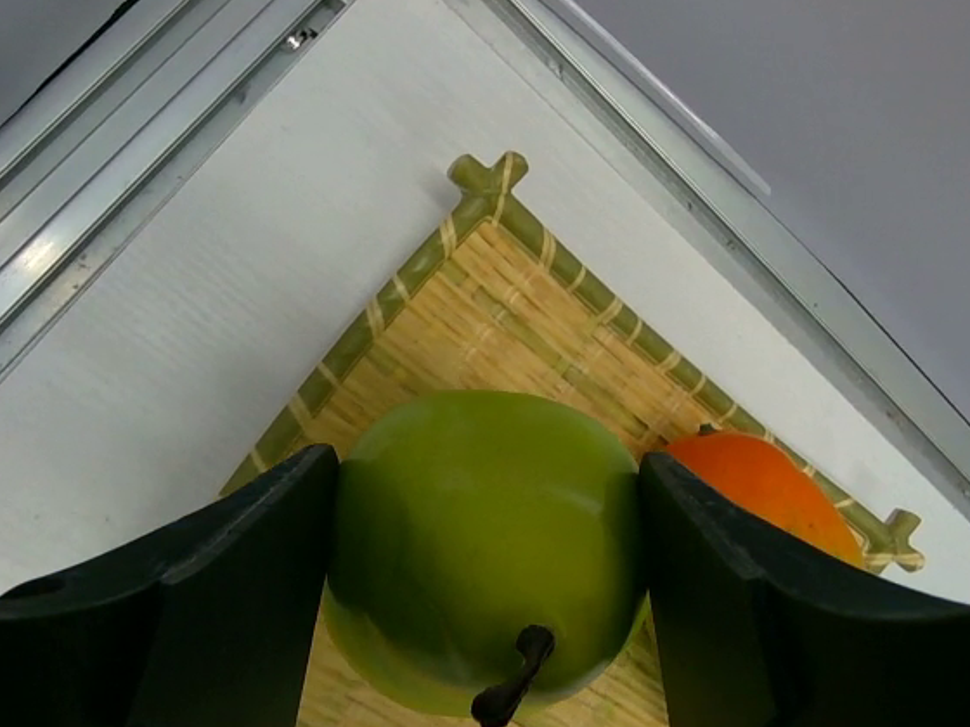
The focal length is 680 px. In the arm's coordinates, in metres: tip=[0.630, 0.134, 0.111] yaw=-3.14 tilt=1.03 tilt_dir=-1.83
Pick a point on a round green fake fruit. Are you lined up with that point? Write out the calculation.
Round green fake fruit: pixel (487, 540)
Going straight down, the gripper lands at: (490, 463)
Gap right in the image ≈ -0.014 m
Gap up in the image ≈ -0.012 m
Image right, in the arm's axes = (cos(yaw), sin(yaw)) = (cos(-3.14), sin(-3.14)) = (-1.000, -0.002)
Image up, in the arm's axes = (-sin(yaw), cos(yaw)) = (0.002, -1.000)
Move = gap right × image right + gap up × image up = -0.014 × (-1.000, -0.002) + (-0.012) × (0.002, -1.000) = (0.014, 0.012) m
Goal = tip + move = (0.630, 0.134) + (0.014, 0.012) = (0.644, 0.146) m
Distance to move = √(0.014² + 0.012²) = 0.018 m
Lined up (within 0.02 m)? 0.018 < 0.02, so yes
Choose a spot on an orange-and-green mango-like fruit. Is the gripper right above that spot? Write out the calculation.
Orange-and-green mango-like fruit: pixel (756, 488)
Going straight down, the gripper lands at: (490, 463)
Gap right in the image ≈ 0.085 m
Gap up in the image ≈ -0.007 m
Image right, in the arm's axes = (cos(yaw), sin(yaw)) = (cos(-3.14), sin(-3.14)) = (-1.000, -0.002)
Image up, in the arm's axes = (-sin(yaw), cos(yaw)) = (0.002, -1.000)
Move = gap right × image right + gap up × image up = 0.085 × (-1.000, -0.002) + (-0.007) × (0.002, -1.000) = (-0.085, 0.007) m
Goal = tip + move = (0.630, 0.134) + (-0.085, 0.007) = (0.545, 0.141) m
Distance to move = √((-0.085)² + 0.007²) = 0.085 m
Lined up (within 0.02 m)? 0.085 ≥ 0.02, so no
